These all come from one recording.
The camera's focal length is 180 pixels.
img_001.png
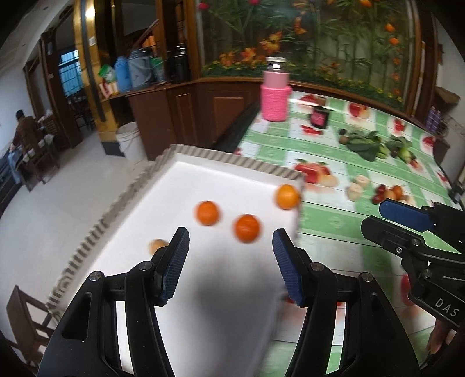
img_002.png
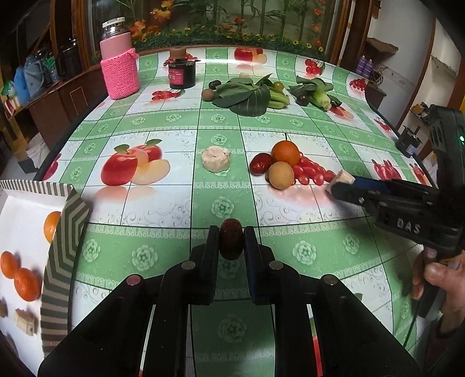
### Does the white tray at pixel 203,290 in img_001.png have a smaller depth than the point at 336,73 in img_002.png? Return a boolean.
True

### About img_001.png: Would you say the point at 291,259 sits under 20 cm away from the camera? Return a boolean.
True

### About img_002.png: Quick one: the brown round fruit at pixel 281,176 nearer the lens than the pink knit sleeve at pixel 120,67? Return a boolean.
True

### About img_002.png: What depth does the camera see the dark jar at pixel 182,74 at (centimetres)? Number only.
29.2

